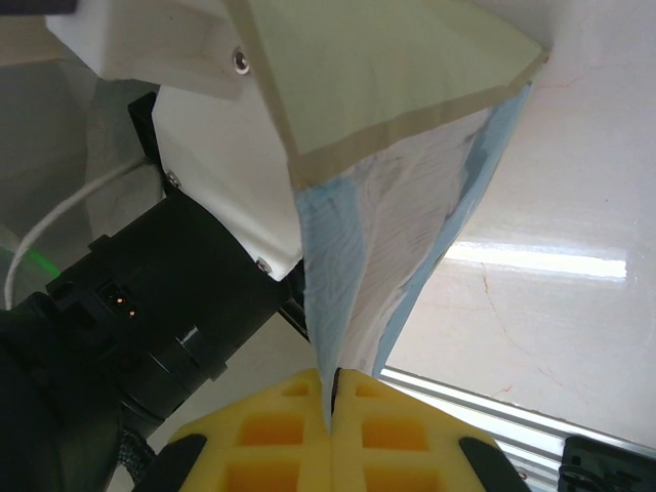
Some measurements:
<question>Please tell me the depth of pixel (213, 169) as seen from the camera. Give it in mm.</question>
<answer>Maybe 107 millimeters.</answer>
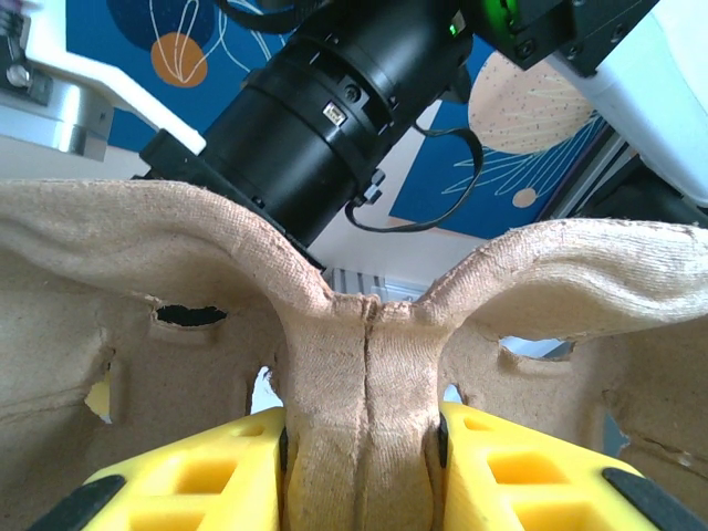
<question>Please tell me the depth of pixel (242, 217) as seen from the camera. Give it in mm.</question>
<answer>Maybe 73 millimeters.</answer>
